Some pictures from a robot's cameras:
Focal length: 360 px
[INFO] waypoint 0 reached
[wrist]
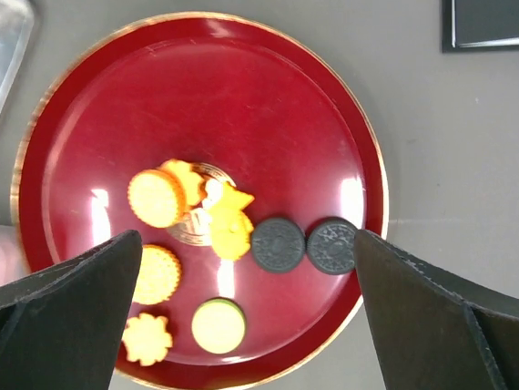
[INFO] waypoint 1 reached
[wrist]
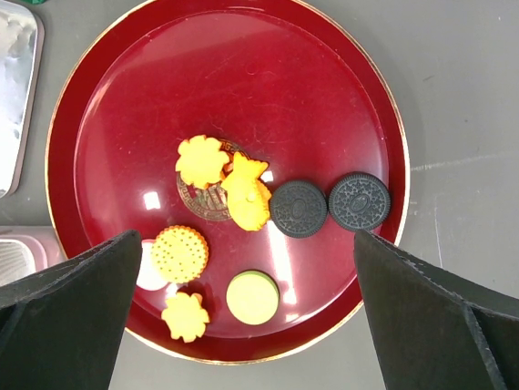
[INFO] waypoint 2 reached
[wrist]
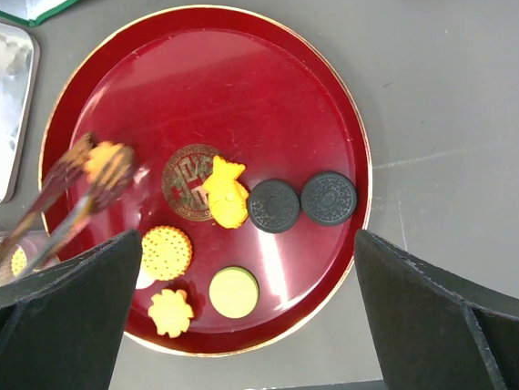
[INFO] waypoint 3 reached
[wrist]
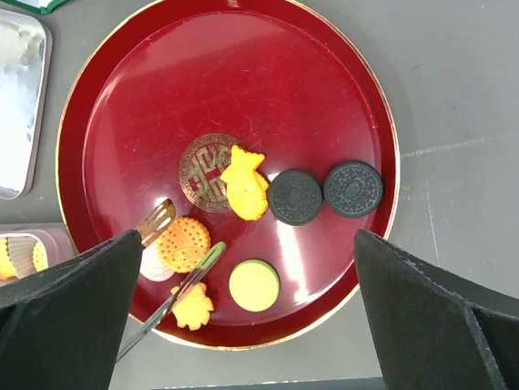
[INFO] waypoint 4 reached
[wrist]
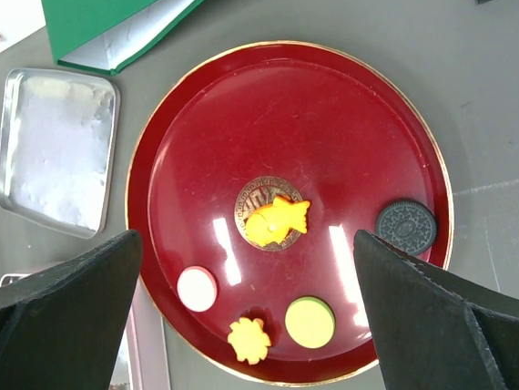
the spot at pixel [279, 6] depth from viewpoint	32.2 cm
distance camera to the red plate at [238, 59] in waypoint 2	31.4 cm
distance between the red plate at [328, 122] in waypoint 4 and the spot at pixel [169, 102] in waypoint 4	15.6 cm
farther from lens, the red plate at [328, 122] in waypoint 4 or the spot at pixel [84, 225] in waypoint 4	the spot at pixel [84, 225] in waypoint 4
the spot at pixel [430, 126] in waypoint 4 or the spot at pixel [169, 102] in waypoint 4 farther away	the spot at pixel [169, 102] in waypoint 4
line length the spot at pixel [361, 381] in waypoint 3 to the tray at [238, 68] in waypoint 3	29.2 cm
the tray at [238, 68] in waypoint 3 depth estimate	30.4 cm
